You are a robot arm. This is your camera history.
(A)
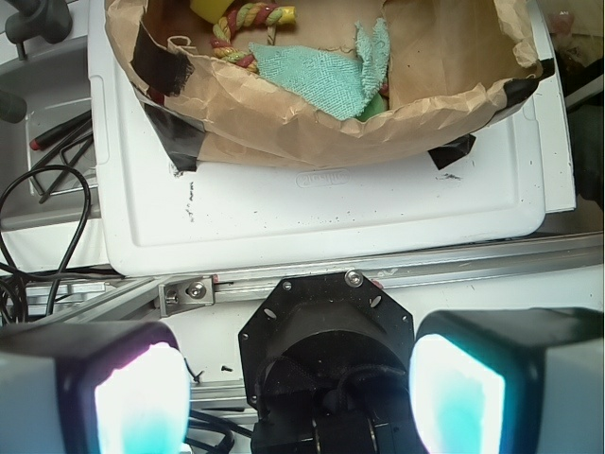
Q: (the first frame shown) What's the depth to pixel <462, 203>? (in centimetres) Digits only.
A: 27.5
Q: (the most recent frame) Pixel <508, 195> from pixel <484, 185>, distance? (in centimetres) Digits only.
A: 2.4
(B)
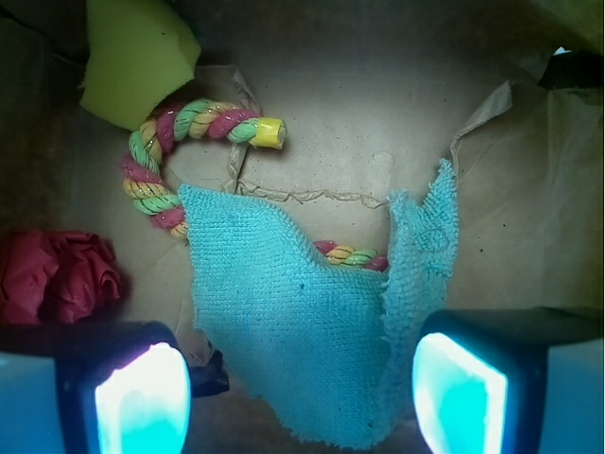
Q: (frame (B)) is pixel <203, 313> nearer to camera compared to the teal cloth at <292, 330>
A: Nope
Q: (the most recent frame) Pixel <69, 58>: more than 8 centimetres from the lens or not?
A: Yep
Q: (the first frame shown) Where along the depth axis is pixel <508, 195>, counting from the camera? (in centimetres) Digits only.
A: 27.4
